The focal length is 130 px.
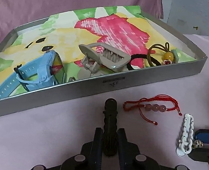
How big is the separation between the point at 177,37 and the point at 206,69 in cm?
8.6

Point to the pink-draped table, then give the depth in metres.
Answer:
(35,143), 0.113 metres

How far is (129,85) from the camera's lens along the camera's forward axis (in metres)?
0.157

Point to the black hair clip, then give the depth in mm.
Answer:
[109,121], 124 mm

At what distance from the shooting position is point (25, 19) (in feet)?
2.169

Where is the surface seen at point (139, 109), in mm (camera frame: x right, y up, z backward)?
(38, -26, -141)

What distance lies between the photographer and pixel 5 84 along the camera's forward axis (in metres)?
0.143

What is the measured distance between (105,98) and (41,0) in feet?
2.757

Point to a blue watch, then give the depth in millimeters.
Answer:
(42, 74), 124 millimeters

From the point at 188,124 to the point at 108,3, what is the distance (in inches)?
37.52

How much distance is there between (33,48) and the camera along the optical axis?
23.5cm

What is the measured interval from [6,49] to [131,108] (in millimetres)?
276

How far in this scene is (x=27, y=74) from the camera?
6.47 inches

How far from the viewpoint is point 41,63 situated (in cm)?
13.0

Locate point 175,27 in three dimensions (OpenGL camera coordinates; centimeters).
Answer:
(72.5, 62.1, -116.2)

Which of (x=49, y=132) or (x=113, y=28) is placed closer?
(x=49, y=132)

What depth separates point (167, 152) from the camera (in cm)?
10.8

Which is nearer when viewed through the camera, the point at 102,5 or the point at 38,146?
the point at 38,146

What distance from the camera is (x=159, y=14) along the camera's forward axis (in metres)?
1.035
